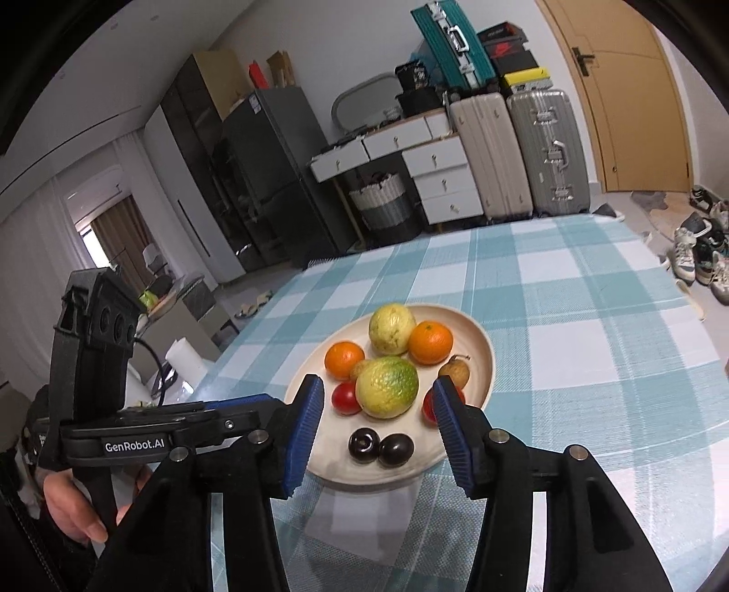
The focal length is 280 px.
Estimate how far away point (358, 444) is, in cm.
19.6
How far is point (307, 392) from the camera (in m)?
0.107
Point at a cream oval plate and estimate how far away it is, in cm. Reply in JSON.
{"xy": [330, 461], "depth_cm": 20.9}
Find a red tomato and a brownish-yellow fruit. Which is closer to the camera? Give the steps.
Red tomato: at (345, 403), depth ≈ 24.2 cm
Brownish-yellow fruit: at (461, 373), depth ≈ 21.5 cm
Depths: 21.5 < 24.2
Answer: brownish-yellow fruit
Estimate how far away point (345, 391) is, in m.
0.244
